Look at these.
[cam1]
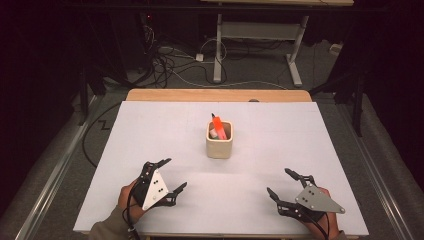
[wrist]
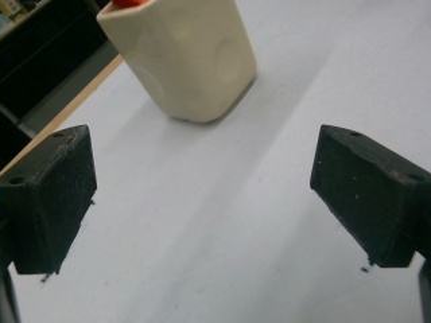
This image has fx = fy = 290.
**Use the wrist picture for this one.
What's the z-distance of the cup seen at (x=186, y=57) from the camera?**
It's roughly 0.200 meters from the lens.

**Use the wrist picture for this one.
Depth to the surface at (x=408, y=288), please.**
About 0.127 meters from the camera.

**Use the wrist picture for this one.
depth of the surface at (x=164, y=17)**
That's 0.181 meters.

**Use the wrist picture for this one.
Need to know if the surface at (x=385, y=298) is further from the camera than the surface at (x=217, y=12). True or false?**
False

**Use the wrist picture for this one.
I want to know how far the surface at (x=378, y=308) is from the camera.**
It's 0.126 meters away.

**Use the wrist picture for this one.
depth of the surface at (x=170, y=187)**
That's 0.222 meters.

